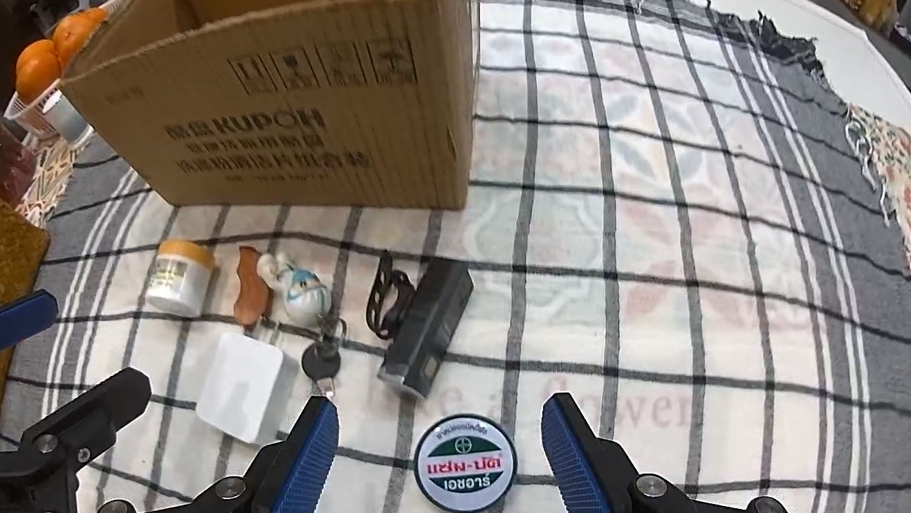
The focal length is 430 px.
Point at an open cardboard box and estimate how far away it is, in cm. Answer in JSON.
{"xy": [308, 108], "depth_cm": 17.7}
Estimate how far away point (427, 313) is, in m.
0.20
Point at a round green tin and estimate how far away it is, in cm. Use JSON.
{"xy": [467, 462], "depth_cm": 18.5}
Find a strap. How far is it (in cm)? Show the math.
Location: (375, 306)
Opposite edges: (379, 337), (398, 270)
Size in the image = √((398 - 379)² + (337 - 270)²) = 70 px
Actual size ≈ 3.8 cm
Depth = focal length · actual size / size in the image = 430 · 3.8 / 70 = 23.3 cm
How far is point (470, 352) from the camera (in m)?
0.22
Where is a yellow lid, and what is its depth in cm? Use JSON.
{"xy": [186, 252], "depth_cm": 22.6}
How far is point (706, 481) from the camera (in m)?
0.18
